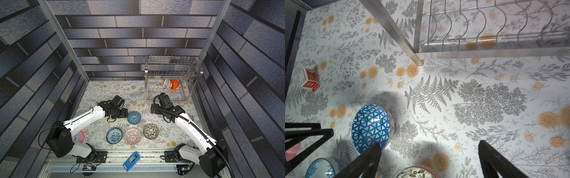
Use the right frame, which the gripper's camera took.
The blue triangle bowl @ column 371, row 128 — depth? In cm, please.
about 28.3 cm
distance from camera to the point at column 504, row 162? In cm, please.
about 6.7 cm
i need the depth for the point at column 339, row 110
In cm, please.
about 35.1 cm
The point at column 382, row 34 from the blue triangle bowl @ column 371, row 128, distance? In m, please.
about 0.296 m
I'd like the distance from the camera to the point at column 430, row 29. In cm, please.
about 30.8 cm
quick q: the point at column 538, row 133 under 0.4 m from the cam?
yes
